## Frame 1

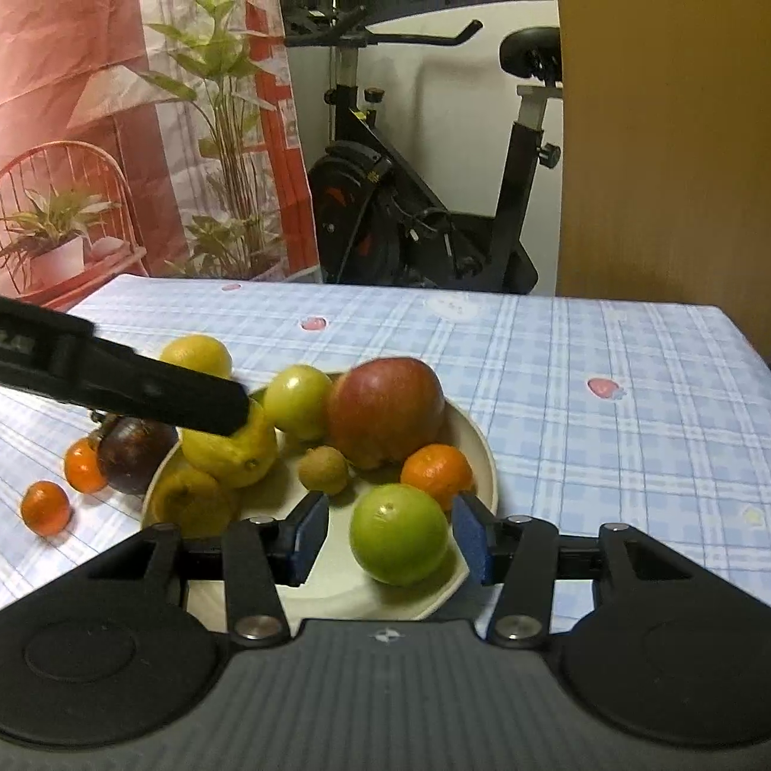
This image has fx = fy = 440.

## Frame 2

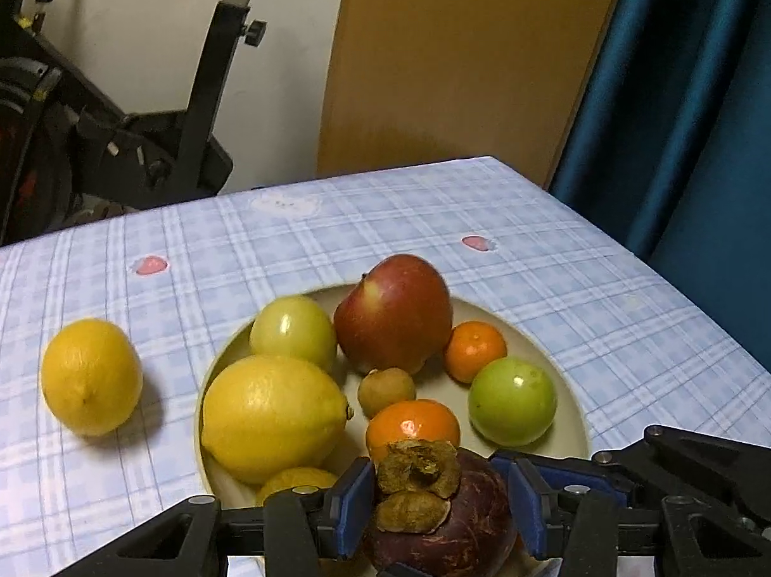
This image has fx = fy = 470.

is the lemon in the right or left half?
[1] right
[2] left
[2] left
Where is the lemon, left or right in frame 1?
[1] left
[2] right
[1] left
